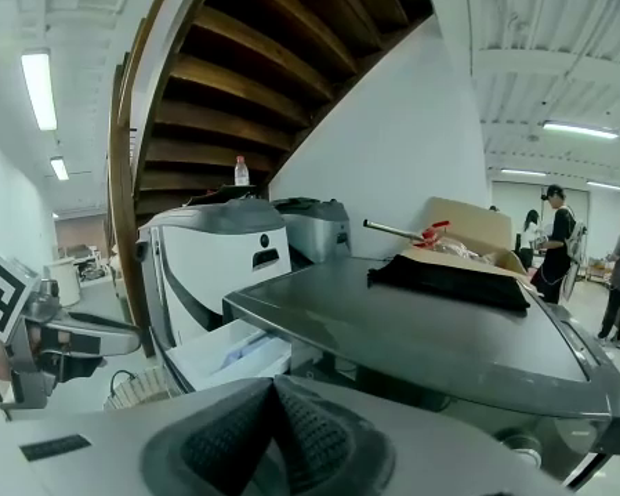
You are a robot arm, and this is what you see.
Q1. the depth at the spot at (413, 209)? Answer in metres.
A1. ~1.449 metres

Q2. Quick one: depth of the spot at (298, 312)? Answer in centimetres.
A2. ~32.0 centimetres

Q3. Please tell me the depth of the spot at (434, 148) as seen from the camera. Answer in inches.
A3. ~51.8 inches

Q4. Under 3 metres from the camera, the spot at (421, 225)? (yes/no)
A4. yes

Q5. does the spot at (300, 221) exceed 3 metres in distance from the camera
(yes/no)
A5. no

